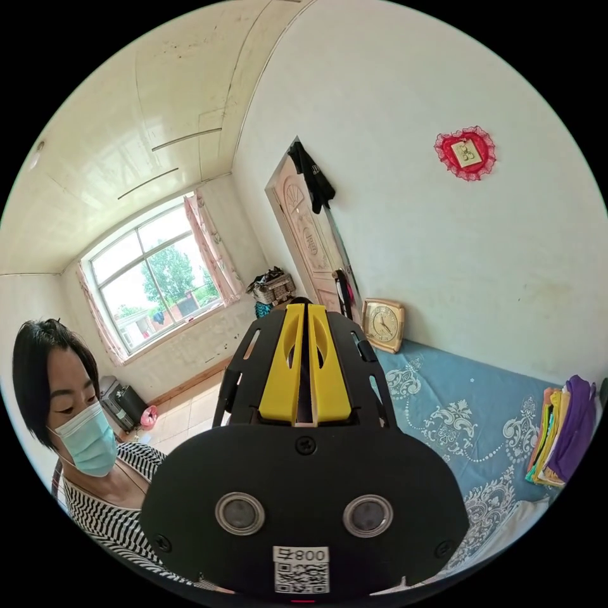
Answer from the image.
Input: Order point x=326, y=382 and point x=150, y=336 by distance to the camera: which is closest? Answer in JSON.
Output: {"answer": "point x=326, y=382"}
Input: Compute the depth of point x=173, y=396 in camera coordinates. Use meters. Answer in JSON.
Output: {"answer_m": 2.6}
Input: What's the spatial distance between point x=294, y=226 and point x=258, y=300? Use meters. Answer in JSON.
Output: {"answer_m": 1.2}
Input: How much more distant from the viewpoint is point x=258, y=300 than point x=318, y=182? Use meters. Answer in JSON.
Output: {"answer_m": 1.5}
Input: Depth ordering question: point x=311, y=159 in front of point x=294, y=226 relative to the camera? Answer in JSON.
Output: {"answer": true}
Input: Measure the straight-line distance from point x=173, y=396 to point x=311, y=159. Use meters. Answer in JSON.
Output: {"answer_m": 4.1}
